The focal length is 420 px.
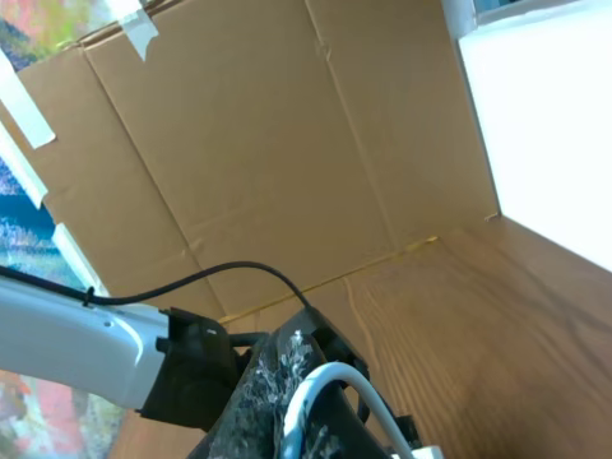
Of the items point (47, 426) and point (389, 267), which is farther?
point (47, 426)

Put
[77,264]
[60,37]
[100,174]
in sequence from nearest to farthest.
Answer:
1. [60,37]
2. [100,174]
3. [77,264]

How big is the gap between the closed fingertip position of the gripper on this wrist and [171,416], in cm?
22.3

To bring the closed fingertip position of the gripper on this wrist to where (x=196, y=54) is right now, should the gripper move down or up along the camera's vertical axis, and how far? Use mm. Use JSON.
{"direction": "up", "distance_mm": 337}

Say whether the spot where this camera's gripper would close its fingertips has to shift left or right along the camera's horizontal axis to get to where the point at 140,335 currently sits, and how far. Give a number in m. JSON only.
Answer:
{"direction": "left", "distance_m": 0.103}

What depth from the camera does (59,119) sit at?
2.343 feet

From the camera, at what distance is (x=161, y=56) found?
69.5 centimetres

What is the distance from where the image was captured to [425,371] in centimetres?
56.3

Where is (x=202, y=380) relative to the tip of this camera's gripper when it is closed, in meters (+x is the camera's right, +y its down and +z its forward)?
(-0.065, 0.069, 0.185)

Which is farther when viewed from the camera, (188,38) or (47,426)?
(47,426)

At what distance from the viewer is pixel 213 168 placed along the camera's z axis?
77.1cm

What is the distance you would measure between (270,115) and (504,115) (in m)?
0.397

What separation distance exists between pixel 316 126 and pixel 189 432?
555 mm

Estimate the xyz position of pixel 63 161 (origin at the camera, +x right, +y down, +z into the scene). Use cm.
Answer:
(-45.5, -12.8, 74.0)

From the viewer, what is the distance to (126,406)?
267 millimetres

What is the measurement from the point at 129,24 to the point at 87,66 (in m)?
0.104

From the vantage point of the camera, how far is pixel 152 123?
2.400ft

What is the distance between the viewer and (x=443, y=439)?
465 millimetres

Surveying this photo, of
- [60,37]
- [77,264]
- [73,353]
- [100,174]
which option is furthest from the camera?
[77,264]

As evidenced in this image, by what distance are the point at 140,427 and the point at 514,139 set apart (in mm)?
788

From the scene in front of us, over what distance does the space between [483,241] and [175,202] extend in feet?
1.927

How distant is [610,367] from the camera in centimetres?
47.4

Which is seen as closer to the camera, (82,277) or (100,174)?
(100,174)

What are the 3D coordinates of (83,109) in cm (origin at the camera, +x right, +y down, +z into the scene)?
(-40.0, -21.7, 71.2)

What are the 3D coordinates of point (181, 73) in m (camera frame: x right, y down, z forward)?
(-0.218, -0.274, 0.707)

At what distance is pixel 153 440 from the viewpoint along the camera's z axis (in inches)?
24.84

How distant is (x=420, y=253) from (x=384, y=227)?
8.5 centimetres
